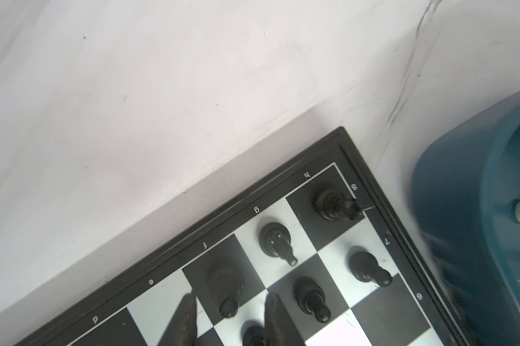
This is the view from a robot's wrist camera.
<question>Can you see if the black pawn at (254, 345) is left of the fingertips? Return JSON.</question>
<answer>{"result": false}</answer>
<question>How much reach is still needed along the approach axis to get level with the black bishop at (226, 288)? Give it in millimetres. Return JSON.</question>
<answer>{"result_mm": 39}</answer>
<question>I need the approach-axis distance from the fingertips to the black pawn at (254, 345). Give it in millimetres. Return JSON.</question>
<answer>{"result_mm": 24}</answer>
<question>How far laterally do the gripper fingers have to travel to be aligned with the black bishop at (226, 288)? Give it in millimetres. Return JSON. Use signs: + is left.</question>
<answer>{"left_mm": 2}</answer>
<question>by how far is the black pawn at (254, 345) above or below the gripper axis in the wrist cam image
Give it in millimetres. Return JSON. Positive means up.</question>
<answer>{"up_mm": -61}</answer>
